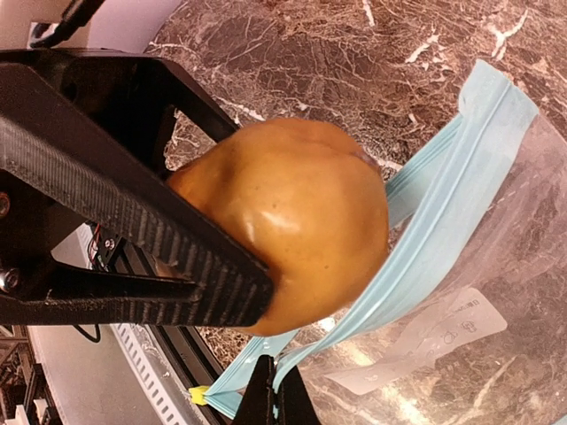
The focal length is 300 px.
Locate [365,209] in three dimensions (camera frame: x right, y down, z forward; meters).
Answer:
(0.019, -0.001, 0.061)

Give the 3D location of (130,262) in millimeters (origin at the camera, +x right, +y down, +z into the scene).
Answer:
(-176, 60, 339)

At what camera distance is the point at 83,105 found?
0.08 metres

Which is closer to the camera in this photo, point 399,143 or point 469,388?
point 469,388

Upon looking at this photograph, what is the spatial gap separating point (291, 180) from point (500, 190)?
0.17 m

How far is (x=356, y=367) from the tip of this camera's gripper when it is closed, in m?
0.12

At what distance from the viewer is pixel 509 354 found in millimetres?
137

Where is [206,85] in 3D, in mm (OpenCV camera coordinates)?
(-79, -147, 323)

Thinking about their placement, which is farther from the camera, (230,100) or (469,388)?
(230,100)

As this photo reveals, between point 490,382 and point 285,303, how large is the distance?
0.582ft

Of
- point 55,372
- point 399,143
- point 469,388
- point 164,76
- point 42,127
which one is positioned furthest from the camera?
point 55,372

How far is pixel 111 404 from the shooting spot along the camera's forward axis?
0.33m

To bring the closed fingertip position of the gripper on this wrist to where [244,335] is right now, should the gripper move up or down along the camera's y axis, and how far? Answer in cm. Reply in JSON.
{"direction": "down", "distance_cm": 5.0}

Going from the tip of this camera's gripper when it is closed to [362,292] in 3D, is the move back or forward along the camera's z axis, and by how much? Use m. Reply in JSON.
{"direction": "back", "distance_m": 0.022}

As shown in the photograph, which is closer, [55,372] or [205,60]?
[205,60]

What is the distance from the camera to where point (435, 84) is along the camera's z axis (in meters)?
0.19

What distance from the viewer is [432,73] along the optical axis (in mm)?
194

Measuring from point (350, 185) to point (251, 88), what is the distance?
257 millimetres

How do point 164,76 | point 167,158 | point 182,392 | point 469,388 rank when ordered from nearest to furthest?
point 164,76
point 469,388
point 182,392
point 167,158

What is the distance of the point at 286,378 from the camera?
7.5 centimetres

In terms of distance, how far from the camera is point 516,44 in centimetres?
15.9

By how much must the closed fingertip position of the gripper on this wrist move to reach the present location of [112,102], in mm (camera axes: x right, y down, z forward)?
(-62, -94, 5)

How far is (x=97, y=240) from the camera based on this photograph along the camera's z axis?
37.4cm

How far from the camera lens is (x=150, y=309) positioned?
62 millimetres

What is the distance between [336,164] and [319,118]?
0.625 ft

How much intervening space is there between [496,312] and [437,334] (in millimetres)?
42

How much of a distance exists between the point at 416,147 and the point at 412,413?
0.18 m
